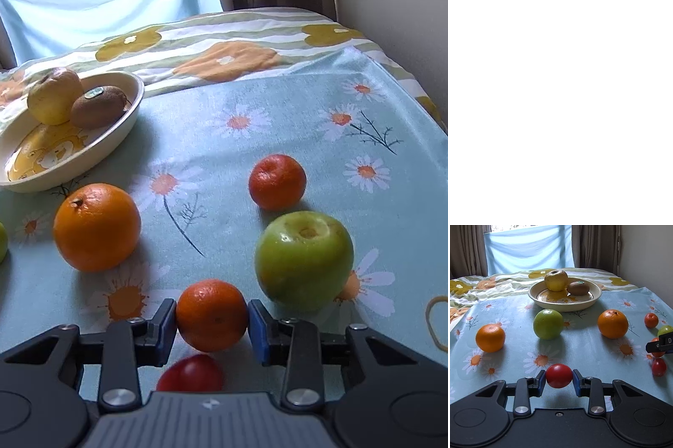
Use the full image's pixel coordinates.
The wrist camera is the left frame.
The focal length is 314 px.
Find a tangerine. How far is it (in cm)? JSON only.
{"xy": [276, 180], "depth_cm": 19.3}
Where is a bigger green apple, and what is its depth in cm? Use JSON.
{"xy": [303, 260], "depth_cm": 13.9}
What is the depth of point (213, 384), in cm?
13.6
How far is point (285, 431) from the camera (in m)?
0.047
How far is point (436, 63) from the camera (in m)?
0.611
